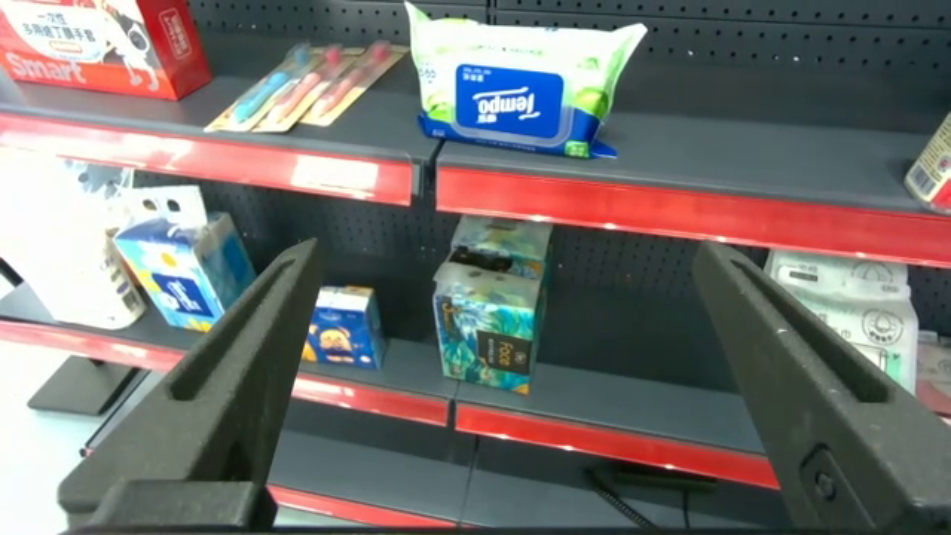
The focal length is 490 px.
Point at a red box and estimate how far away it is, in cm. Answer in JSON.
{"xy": [89, 43], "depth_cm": 51.6}
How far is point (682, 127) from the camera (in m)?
0.494
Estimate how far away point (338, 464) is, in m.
1.016
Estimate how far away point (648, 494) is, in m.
0.994
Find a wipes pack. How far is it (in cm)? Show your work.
Location: (529, 91)
Edge pixels: (417, 72), (614, 91)
Size in the image = √((614 - 417)² + (91 - 72)²) = 198 px
Physical size ≈ 17.0 cm
Distance = focal length · physical size / size in the image = 490 · 17.0 / 198 = 42.1 cm
